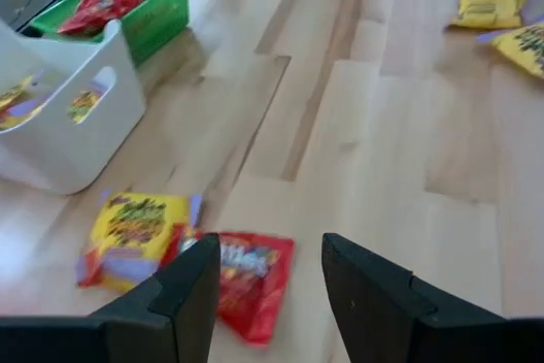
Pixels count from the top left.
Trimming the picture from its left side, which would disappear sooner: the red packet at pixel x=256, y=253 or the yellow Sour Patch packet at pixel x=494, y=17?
the red packet
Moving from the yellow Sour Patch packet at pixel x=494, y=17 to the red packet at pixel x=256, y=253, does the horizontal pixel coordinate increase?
no
